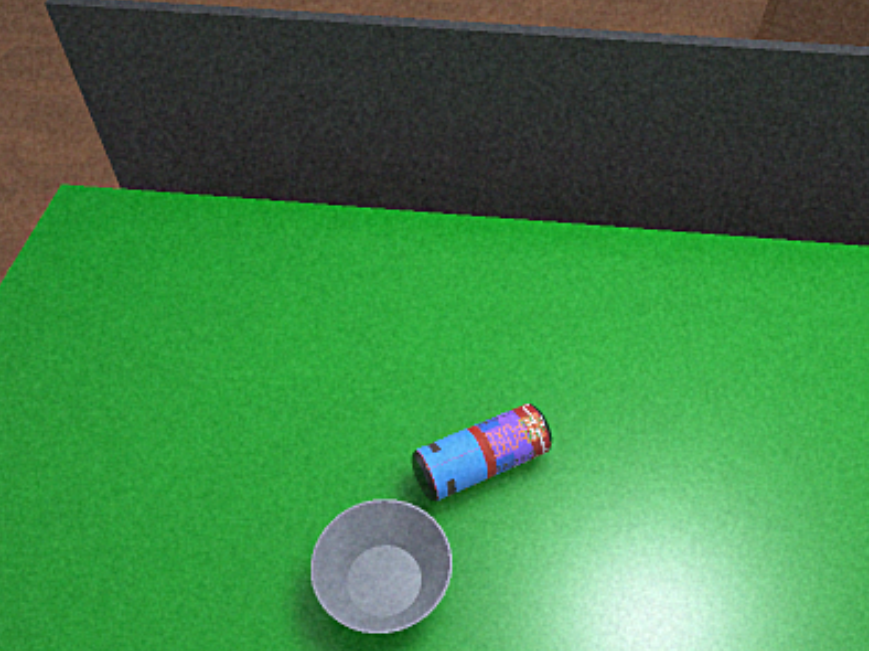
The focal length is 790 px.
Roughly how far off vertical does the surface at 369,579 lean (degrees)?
90°
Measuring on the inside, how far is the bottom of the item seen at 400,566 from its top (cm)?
3.9 centimetres
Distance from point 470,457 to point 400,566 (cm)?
11.9 centimetres
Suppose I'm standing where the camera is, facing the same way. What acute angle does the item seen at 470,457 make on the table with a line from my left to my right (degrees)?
26°
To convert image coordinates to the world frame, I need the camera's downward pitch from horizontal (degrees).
50°
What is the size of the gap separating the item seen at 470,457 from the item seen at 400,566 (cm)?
2.7 centimetres
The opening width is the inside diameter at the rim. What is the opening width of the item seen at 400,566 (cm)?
11.9 centimetres
